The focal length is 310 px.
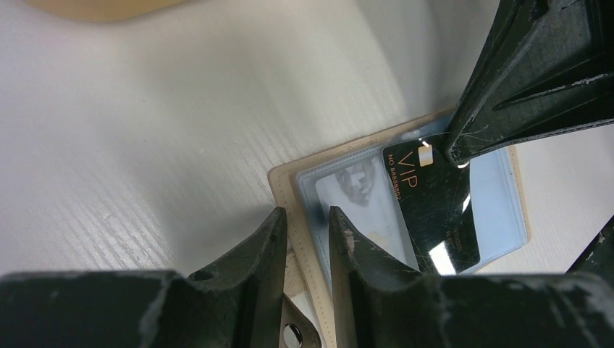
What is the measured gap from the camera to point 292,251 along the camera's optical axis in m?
0.153

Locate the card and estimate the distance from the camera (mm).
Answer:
(434, 206), 176 mm

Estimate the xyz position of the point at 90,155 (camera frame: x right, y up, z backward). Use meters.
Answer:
(-0.087, 0.008, -0.122)

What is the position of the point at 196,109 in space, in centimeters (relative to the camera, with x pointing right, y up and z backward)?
(-5.0, 2.9, -13.7)

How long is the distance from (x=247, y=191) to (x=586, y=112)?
0.521ft

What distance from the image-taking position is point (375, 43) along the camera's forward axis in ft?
0.557

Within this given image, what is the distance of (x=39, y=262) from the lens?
0.383 ft

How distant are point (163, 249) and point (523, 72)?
17.5 centimetres

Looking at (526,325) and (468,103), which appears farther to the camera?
(468,103)

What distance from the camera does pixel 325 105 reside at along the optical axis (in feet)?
0.523

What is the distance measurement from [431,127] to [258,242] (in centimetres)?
13.0

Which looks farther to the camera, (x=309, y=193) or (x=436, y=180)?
(x=436, y=180)

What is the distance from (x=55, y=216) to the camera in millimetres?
118

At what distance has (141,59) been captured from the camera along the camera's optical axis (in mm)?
128

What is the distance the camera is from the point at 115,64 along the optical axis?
125 millimetres

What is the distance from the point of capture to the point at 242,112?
0.144 meters

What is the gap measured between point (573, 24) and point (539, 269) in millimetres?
173

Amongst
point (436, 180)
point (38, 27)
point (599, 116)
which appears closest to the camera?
point (38, 27)

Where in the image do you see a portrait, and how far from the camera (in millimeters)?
(355, 191), 158 millimeters
